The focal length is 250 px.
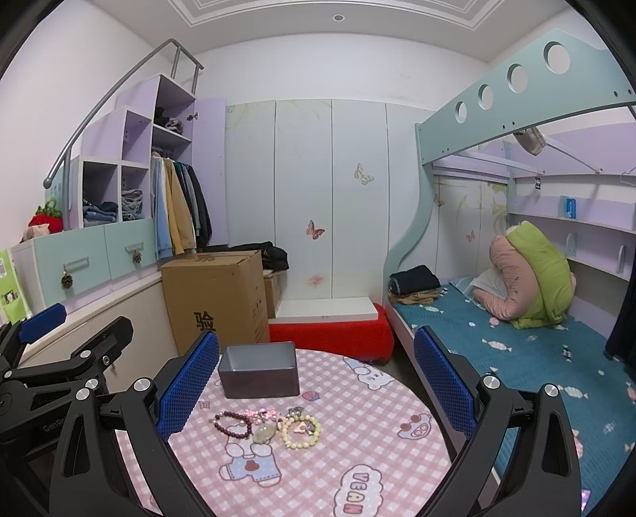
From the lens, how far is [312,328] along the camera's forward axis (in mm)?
1456

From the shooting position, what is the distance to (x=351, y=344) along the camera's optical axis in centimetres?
148.0

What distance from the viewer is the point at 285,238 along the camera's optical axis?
1.720 meters

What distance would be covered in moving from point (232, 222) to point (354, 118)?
3.788 feet

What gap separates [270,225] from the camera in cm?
170.0

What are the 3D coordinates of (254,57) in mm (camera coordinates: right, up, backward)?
(-466, 1653, -1395)

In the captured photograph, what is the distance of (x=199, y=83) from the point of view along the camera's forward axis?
1434 millimetres

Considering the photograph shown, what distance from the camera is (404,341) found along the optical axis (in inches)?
51.09

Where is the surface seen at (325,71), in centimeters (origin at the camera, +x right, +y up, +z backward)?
(8.9, 145.7, -143.2)

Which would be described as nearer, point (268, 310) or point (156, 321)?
point (156, 321)

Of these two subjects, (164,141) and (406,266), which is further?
(406,266)

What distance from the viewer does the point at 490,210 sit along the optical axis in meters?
1.601

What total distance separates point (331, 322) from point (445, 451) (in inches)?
49.33

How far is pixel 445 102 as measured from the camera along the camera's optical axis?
1.443m

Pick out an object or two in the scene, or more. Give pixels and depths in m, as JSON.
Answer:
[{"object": "table", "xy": [358, 449], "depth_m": 0.281}]

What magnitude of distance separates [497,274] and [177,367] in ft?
5.566

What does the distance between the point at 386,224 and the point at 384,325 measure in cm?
70.3
